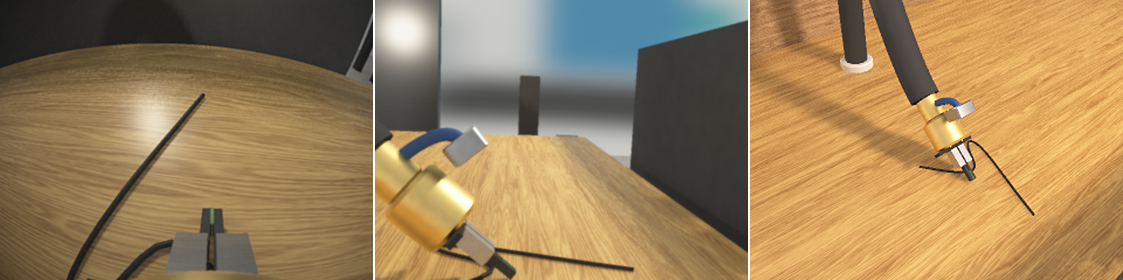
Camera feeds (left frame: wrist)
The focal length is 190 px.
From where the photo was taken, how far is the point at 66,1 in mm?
420

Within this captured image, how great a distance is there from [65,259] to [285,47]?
63.3cm

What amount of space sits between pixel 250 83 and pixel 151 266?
0.757ft

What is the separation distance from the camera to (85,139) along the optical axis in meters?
0.172

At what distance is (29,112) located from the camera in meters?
0.210

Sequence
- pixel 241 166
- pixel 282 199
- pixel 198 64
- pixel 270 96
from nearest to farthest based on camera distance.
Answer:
pixel 282 199
pixel 241 166
pixel 270 96
pixel 198 64

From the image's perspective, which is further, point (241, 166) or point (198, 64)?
point (198, 64)

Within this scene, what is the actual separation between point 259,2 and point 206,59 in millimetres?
297

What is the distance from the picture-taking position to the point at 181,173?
0.480ft

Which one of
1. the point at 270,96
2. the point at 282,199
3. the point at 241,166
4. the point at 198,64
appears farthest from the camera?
the point at 198,64

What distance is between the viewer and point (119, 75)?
0.252 metres

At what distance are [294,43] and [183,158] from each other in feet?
1.704

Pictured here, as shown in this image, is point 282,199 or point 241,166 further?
point 241,166

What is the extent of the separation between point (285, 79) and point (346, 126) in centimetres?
11.6

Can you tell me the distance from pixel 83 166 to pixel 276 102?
0.220 meters

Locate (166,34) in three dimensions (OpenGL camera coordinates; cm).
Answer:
(-6.6, 31.0, -50.0)

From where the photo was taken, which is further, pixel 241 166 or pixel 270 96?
pixel 270 96

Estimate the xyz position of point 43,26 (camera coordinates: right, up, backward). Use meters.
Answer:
(-0.547, 0.419, -0.482)

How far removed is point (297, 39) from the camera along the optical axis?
0.429m

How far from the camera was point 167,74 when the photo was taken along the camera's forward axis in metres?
0.248

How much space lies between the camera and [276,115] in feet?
0.629

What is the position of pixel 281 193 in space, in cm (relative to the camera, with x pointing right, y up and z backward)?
(7.4, -4.2, -13.1)

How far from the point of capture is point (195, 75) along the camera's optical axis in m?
0.244
